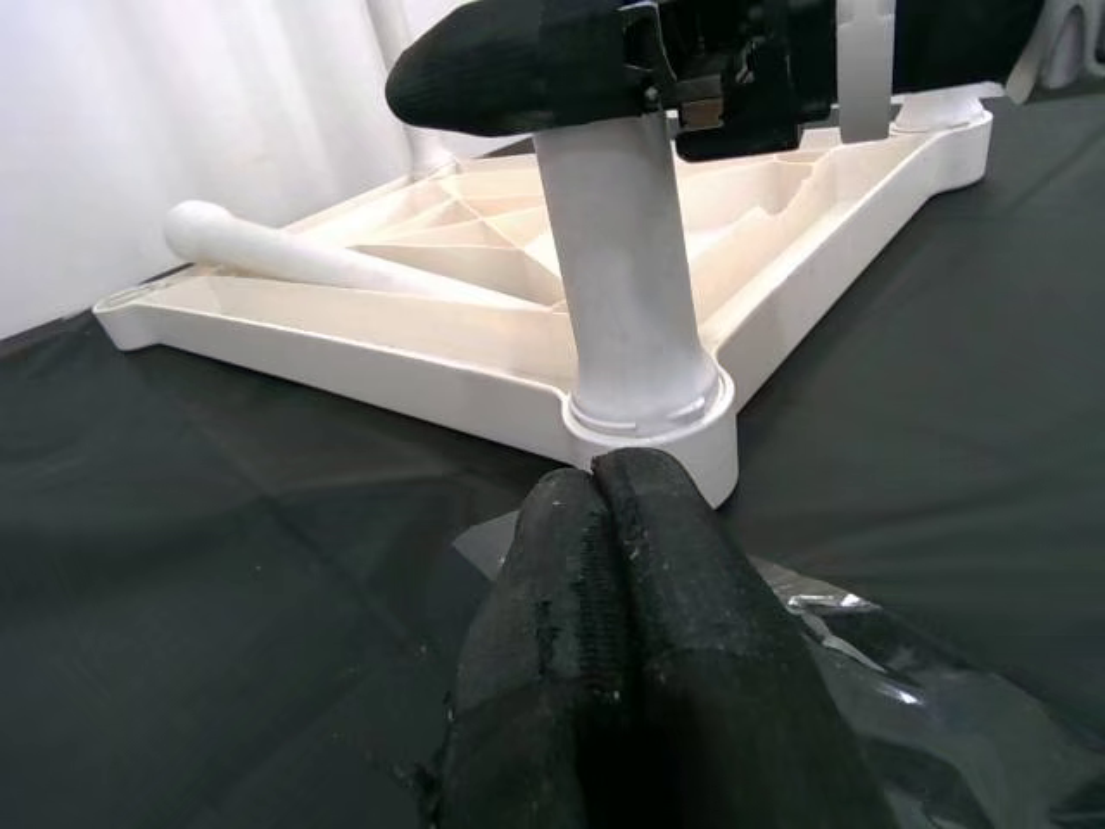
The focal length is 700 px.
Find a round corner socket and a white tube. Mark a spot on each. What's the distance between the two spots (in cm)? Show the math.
Round corner socket: at (703, 444), depth ≈ 20.6 cm
White tube: at (646, 384), depth ≈ 20.4 cm
Difference across the image ≈ 2.5 cm
Depth difference = 20.6 − 20.4 = 0.2 cm
Distance = √(difference across the image² + depth difference²) = √(2.5² + 0.2²) = 2.5 cm
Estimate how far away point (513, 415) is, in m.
0.258
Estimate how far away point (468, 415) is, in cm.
28.1
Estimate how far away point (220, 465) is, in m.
0.328
